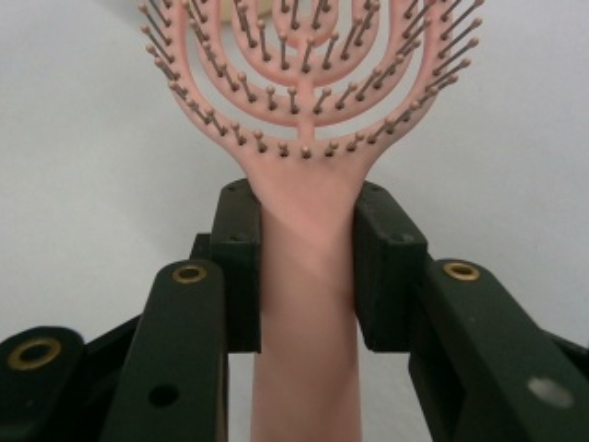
Checking: how far is the spot at (494, 48) from my camera right now?
Options: 37.4 centimetres | 22.3 centimetres
Answer:
22.3 centimetres
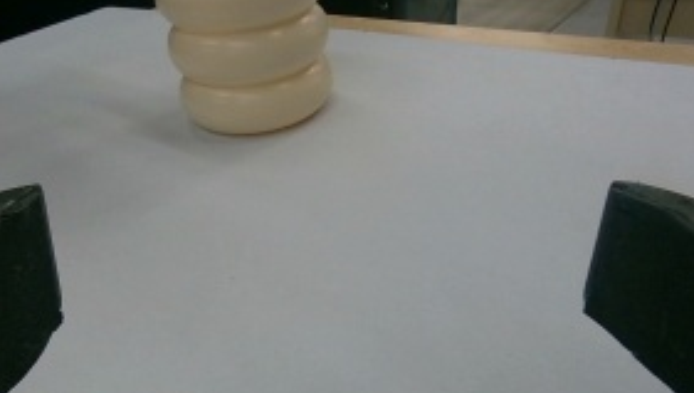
Checking: how far is the spot at (569, 329) from my camera right now?
Options: 9.4 centimetres | 13.5 centimetres | 19.4 centimetres
Answer:
19.4 centimetres
